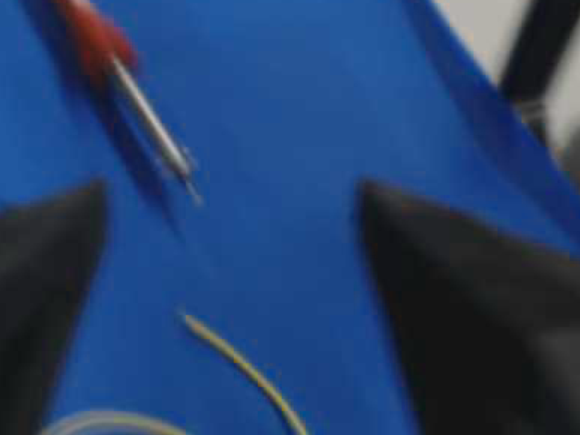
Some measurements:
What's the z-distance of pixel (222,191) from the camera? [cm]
41.5 cm
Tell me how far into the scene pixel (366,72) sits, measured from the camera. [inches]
18.7 in
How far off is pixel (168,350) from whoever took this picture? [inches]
14.2 in
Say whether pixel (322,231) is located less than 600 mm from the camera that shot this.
Yes
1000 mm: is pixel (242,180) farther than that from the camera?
No
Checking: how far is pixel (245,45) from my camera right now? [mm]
474 mm
